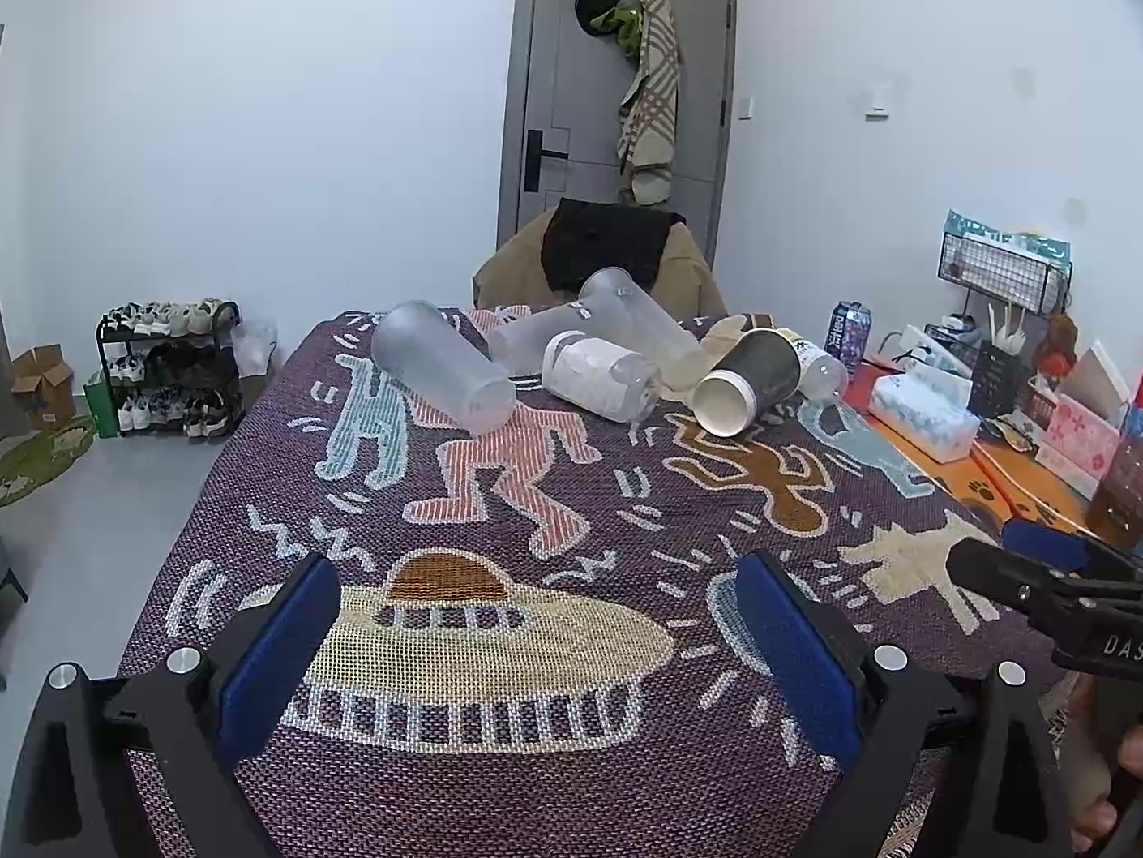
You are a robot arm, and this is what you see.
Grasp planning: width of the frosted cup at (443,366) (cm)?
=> roughly 7.0cm
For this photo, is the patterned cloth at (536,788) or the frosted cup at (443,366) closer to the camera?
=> The patterned cloth is closest.
